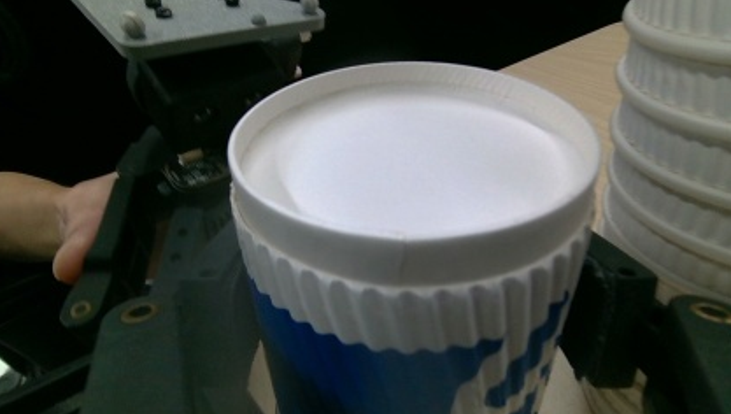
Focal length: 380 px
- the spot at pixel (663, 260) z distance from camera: 100 mm
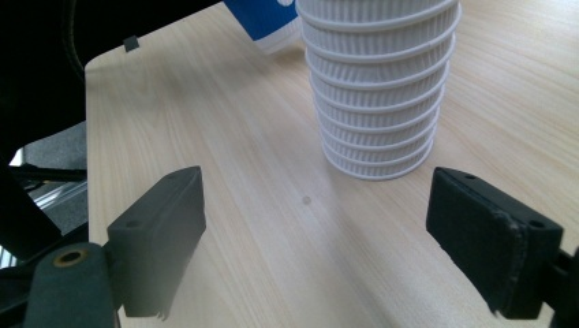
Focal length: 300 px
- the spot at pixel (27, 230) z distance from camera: 413 mm
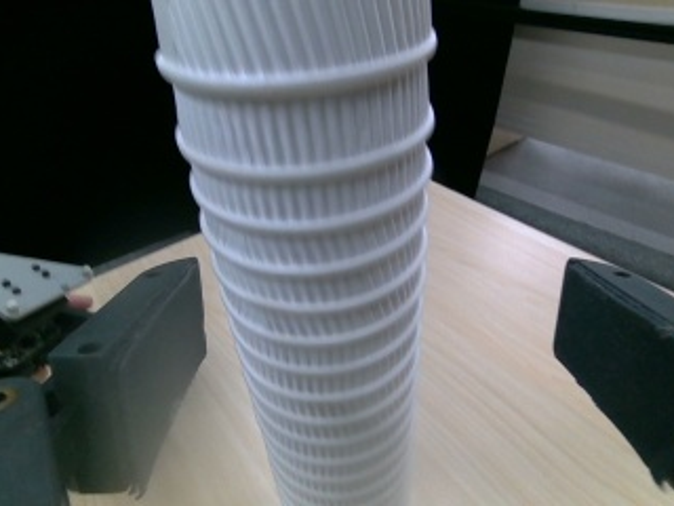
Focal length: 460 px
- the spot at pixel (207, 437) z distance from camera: 357 mm
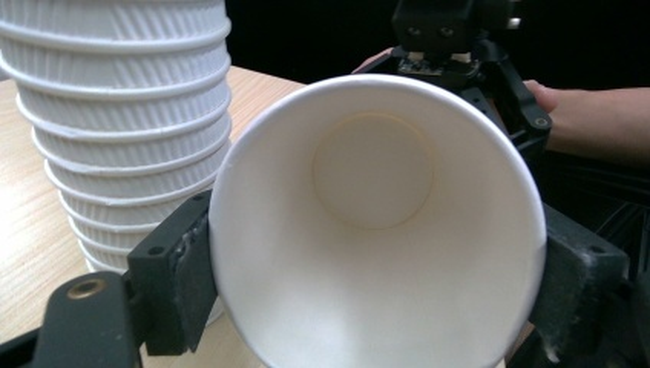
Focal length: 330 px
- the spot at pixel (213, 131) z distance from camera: 142 mm
